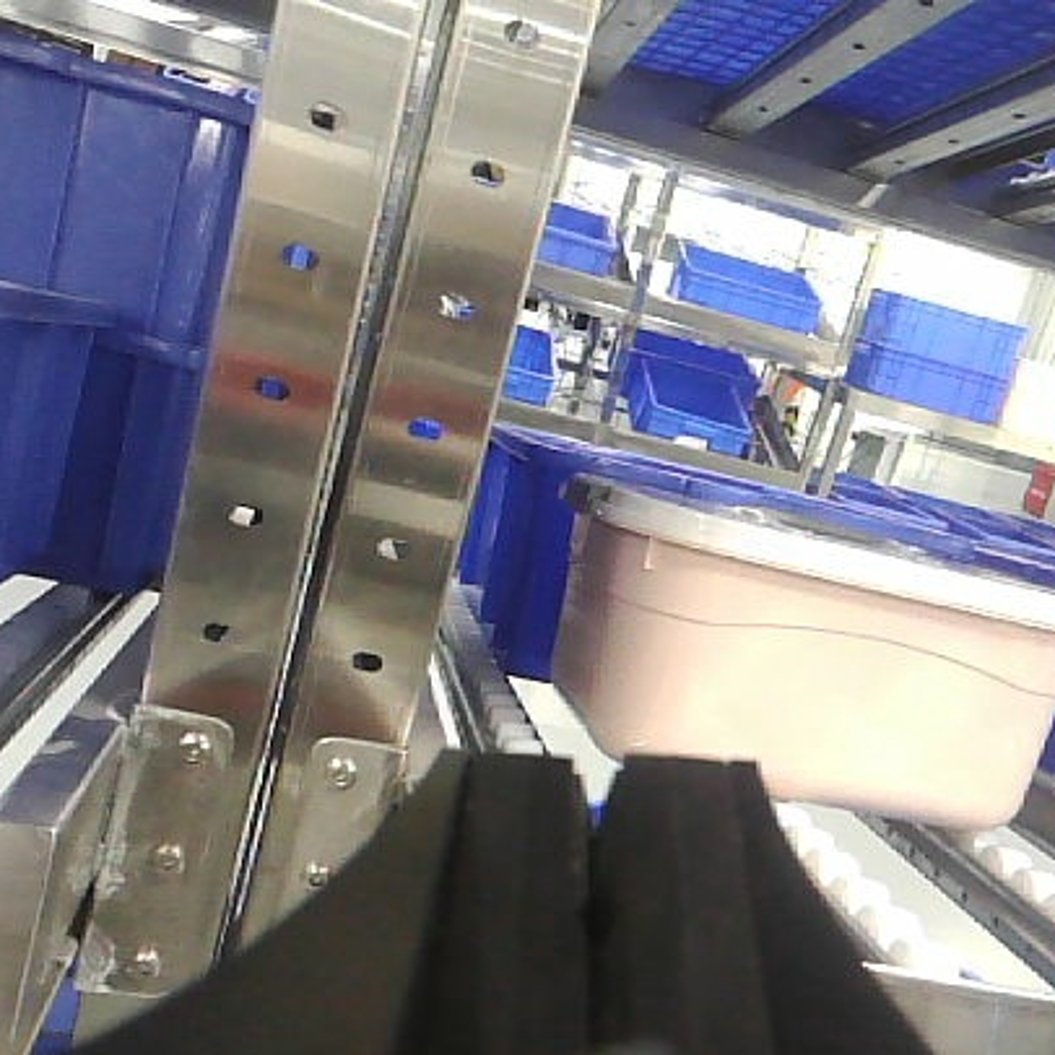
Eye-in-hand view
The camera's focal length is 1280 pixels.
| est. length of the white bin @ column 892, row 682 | 28.4 cm |
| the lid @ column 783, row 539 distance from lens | 63.1 cm |
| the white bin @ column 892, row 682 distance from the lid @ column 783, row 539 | 11.6 cm |
